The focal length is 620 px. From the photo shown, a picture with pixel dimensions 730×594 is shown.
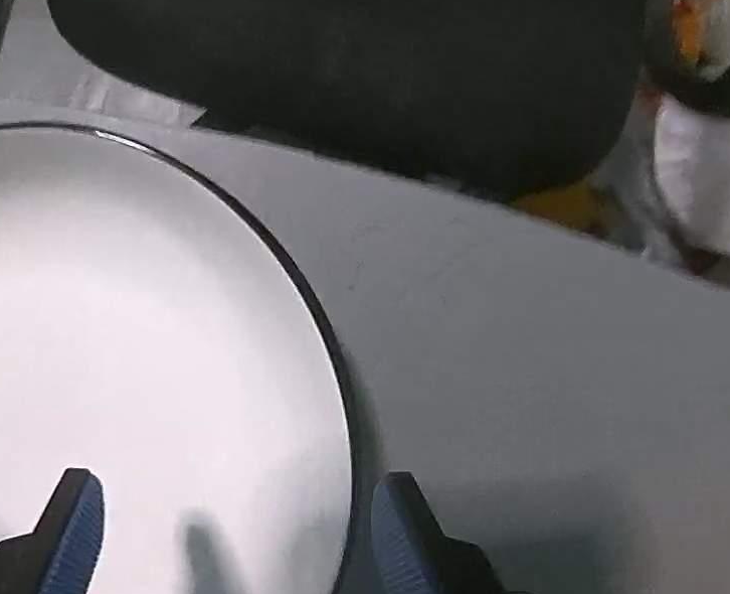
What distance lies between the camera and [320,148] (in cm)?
44.9

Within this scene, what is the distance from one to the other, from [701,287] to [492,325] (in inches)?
3.12

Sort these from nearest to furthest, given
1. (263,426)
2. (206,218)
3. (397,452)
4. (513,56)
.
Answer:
(206,218) < (263,426) < (397,452) < (513,56)

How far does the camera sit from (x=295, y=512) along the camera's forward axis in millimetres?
149

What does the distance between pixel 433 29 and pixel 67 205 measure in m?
0.340

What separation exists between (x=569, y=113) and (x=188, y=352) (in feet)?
1.177

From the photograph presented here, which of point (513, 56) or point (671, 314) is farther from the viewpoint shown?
point (513, 56)

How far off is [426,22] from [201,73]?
6.48 inches

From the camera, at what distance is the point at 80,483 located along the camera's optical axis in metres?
0.099

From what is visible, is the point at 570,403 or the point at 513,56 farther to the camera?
the point at 513,56

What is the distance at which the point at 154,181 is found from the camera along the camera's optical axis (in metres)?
0.130

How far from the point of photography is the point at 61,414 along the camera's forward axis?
0.531 ft

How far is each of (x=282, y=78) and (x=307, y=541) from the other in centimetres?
34.2

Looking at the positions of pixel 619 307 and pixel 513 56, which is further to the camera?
pixel 513 56

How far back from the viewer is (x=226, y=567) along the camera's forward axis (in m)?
0.158

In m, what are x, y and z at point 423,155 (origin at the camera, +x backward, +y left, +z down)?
(-0.430, -0.043, -0.099)

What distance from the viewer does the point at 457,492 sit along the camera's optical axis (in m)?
0.179

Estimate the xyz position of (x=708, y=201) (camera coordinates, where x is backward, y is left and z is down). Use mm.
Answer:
(-585, -371, -103)

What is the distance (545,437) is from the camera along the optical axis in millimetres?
182

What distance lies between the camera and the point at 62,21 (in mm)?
409

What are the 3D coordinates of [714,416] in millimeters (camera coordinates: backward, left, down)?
(-189, -124, 38)

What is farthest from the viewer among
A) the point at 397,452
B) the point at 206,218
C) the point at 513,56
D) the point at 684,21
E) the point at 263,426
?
the point at 684,21

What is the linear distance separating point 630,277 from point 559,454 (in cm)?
5.9
